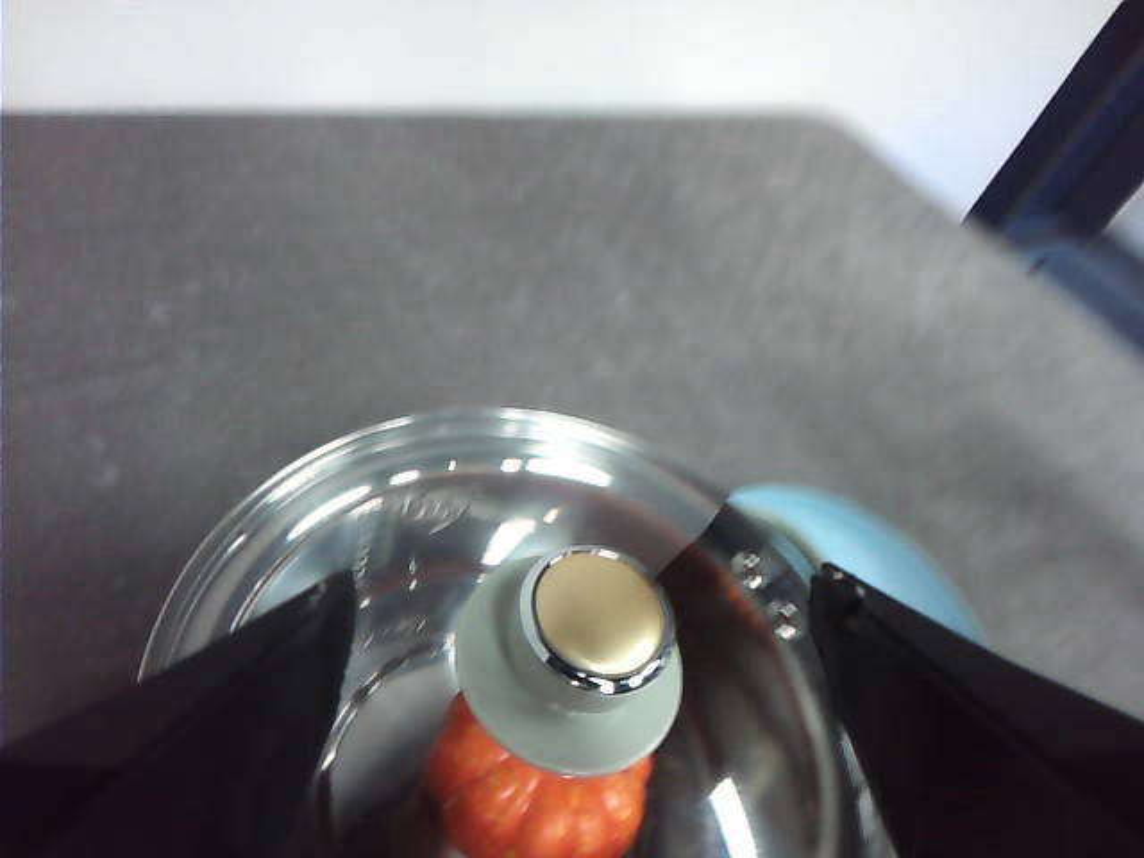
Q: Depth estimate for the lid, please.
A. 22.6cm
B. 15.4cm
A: A. 22.6cm
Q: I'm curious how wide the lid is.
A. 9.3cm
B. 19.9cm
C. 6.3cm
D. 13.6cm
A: C. 6.3cm
